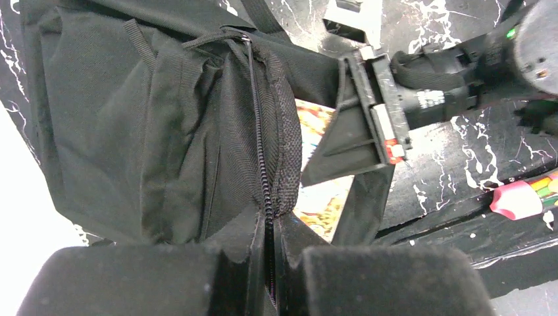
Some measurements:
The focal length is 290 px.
farther object (the point at (433, 145) | the point at (253, 228)): The point at (433, 145)
the point at (446, 145) or the point at (361, 150) farther away: The point at (446, 145)
3D distance between the point at (253, 228) and the point at (168, 222): 28 centimeters
